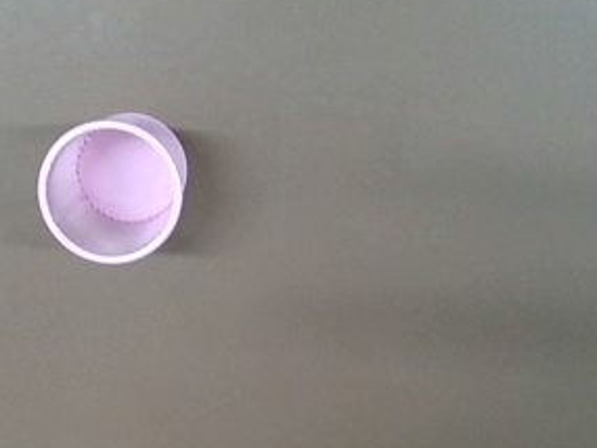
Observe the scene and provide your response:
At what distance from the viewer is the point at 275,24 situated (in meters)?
0.574

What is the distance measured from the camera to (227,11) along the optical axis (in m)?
0.570

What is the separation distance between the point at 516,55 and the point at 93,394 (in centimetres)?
39.8

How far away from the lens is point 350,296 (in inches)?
24.43

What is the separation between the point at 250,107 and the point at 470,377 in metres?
0.266

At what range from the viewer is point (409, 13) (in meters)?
0.580

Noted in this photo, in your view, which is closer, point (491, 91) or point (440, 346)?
point (491, 91)

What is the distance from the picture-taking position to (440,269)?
0.621 m

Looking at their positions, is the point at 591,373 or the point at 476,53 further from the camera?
the point at 591,373

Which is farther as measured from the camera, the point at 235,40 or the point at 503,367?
the point at 503,367

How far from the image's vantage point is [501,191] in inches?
24.10

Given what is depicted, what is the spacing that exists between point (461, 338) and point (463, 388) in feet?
0.136

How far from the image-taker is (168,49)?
57.2 centimetres

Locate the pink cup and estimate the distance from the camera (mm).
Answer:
(114,189), 583 mm

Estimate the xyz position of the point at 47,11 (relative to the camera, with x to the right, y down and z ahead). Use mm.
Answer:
(-176, -150, 560)

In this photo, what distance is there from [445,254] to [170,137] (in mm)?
219

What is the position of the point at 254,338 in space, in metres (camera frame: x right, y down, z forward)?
(-0.035, 0.088, 0.622)

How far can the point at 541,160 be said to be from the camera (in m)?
0.610
